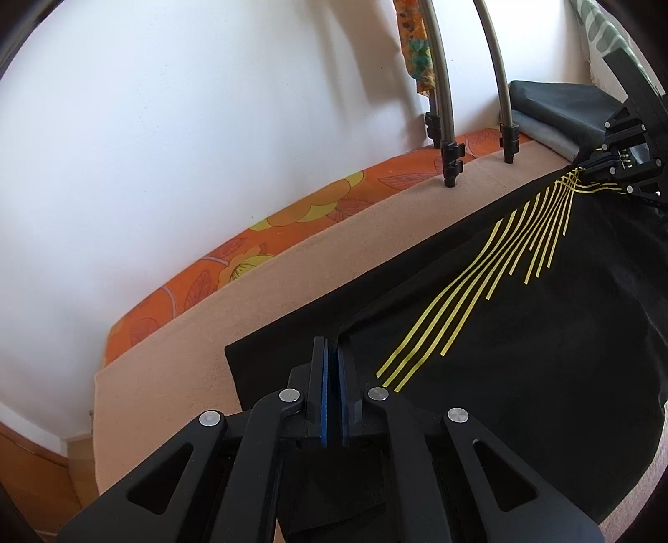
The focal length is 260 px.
Distance of the surface at [290, 325] from the lens?
A) 16.9 centimeters
B) 35.0 centimeters
Answer:
A) 16.9 centimeters
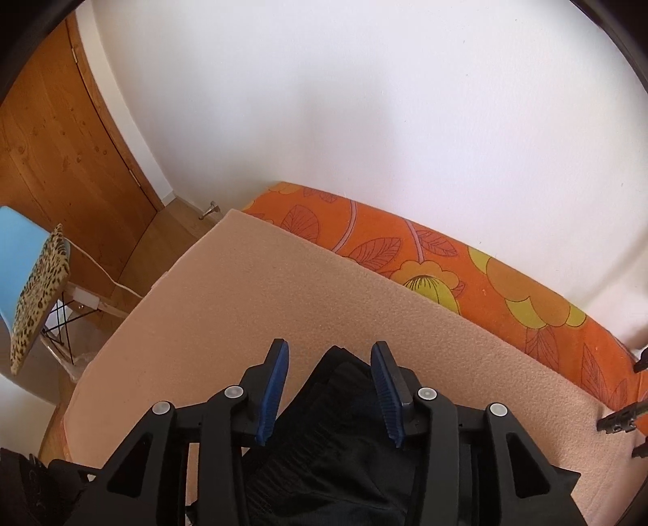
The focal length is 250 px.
Distance of the surface at [283, 300] from the lens?
A) 52.6 centimeters
B) 23.9 centimeters
Answer:
B) 23.9 centimeters
